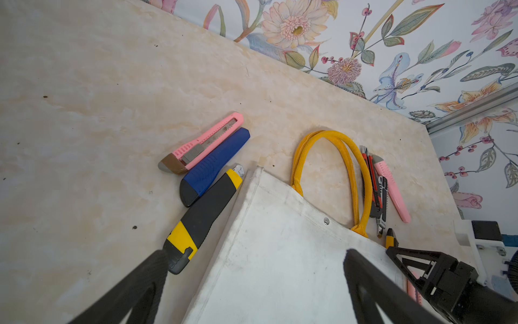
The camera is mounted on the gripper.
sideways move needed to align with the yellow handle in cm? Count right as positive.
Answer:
17.3
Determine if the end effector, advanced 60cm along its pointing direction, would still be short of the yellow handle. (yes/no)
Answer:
No
